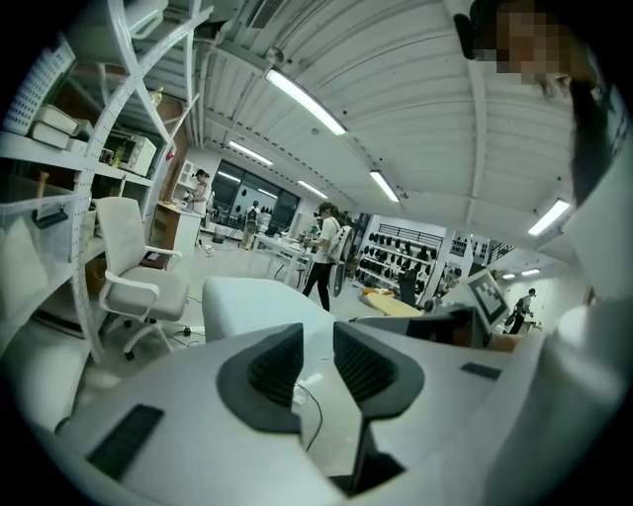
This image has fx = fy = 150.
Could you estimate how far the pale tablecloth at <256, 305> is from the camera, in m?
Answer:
0.59 m
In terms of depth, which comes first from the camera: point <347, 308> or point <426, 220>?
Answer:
point <347, 308>
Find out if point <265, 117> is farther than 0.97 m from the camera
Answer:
yes
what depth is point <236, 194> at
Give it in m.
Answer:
4.20 m
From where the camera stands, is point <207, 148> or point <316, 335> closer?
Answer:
point <316, 335>
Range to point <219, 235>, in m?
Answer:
3.65 m
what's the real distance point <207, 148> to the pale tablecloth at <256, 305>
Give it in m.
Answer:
5.28 m
